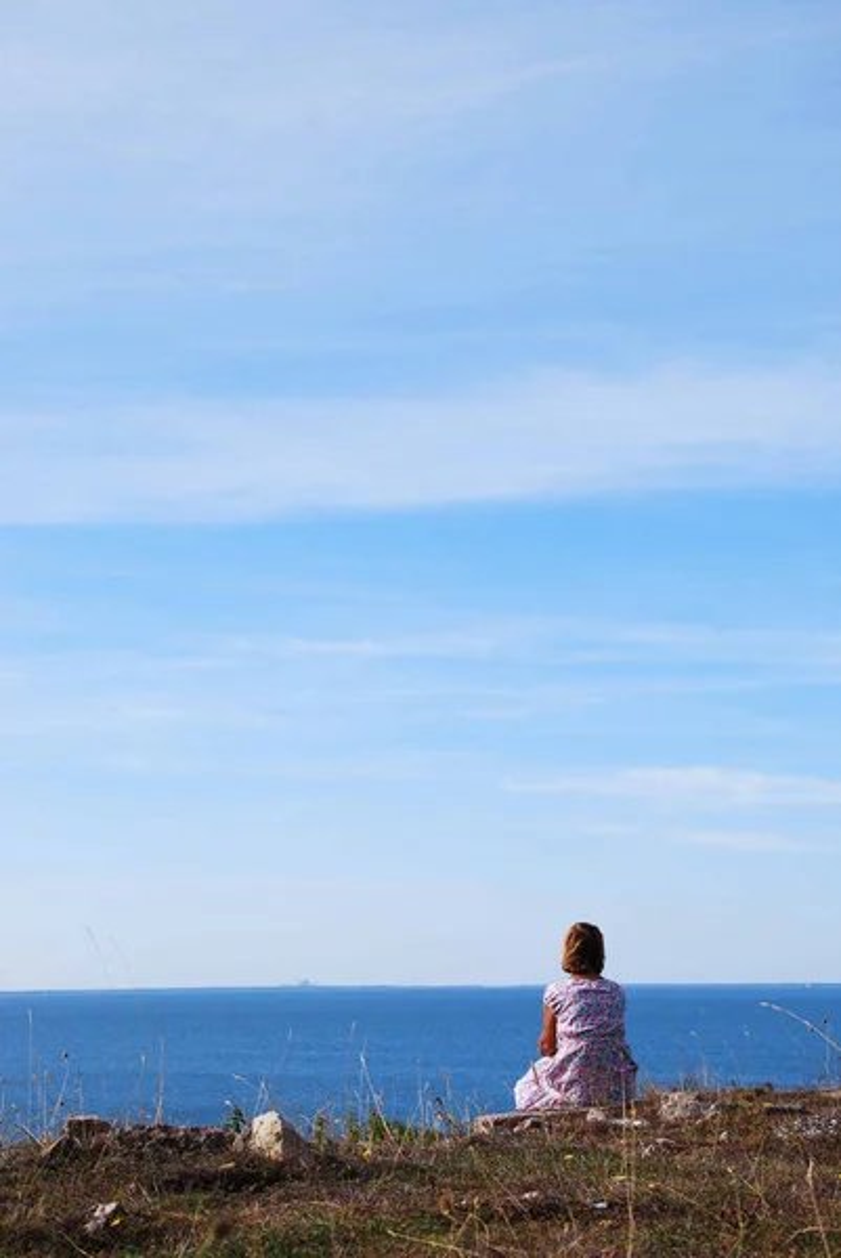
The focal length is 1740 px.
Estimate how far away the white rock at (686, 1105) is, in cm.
1071.1
